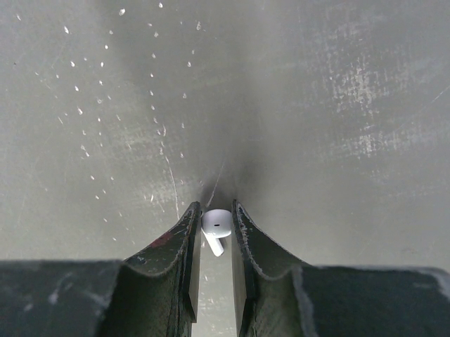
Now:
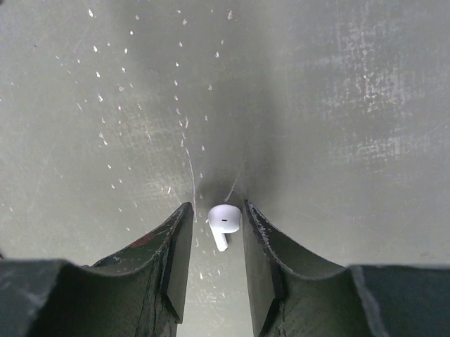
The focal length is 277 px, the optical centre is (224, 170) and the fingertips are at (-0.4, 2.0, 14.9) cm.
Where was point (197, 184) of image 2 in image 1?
[178, 190]
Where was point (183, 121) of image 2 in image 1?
[161, 129]
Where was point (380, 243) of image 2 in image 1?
[361, 241]
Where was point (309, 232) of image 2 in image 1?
[292, 232]
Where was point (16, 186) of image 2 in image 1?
[2, 201]
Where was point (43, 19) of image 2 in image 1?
[21, 37]
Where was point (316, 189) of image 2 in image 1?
[294, 189]
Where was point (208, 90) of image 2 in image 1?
[183, 98]
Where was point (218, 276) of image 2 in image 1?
[205, 281]
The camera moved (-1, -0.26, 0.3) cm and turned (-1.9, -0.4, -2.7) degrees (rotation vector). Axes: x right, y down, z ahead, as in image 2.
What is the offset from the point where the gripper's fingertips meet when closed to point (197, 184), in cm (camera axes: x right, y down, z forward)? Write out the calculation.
In image 1: (178, 190)
Lens distortion: small
Without the rotation = (178, 190) rotated by (1.9, 0.4, 2.7) degrees = (179, 179)
Shift in x = 179 - 197 = -18 px
Pixels from centre = 179 - 224 = -45 px
Depth = (focal length * move right - pixels from centre * move ahead) / shift = (277 * (-1) - (-45) * 0.3) / (-18) = (-277 - (-13.5)) / (-18) = -263.5 / (-18) = 14.6 cm
Right of the camera = (x - centre x) * depth / focal length = (197 - 224) * 14.6 / 277 = -1.4 cm
Down from the camera = (y - centre y) * depth / focal length = (184 - 170) * 14.6 / 277 = 0.7 cm
From the fingertips = (right, down, depth) - fingertips = (-1.4, 0.7, 14.6) - (-0.4, 2.0, 14.9) = (-1.0, -1.3, -0.3) cm
Between the fingers? maybe
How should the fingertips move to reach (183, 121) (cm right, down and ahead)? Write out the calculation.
In image 1: (161, 129)
Lens distortion: small
Without the rotation = (161, 129) rotated by (1.9, 0.4, 2.7) degrees = (165, 117)
Shift in x = 165 - 183 = -18 px
Pixels from centre = 165 - 224 = -59 px
Depth = (focal length * move right - pixels from centre * move ahead) / shift = (277 * (-1) - (-59) * 0.3) / (-18) = (-277 - (-17.7)) / (-18) = -259.3 / (-18) = 14.4 cm
Right of the camera = (x - centre x) * depth / focal length = (183 - 224) * 14.4 / 277 = -2.1 cm
Down from the camera = (y - centre y) * depth / focal length = (121 - 170) * 14.4 / 277 = -2.5 cm
From the fingertips = (right, down, depth) - fingertips = (-2.1, -2.5, 14.4) - (-0.4, 2.0, 14.9) = (-1.7, -4.5, -0.5) cm
Between the fingers? no
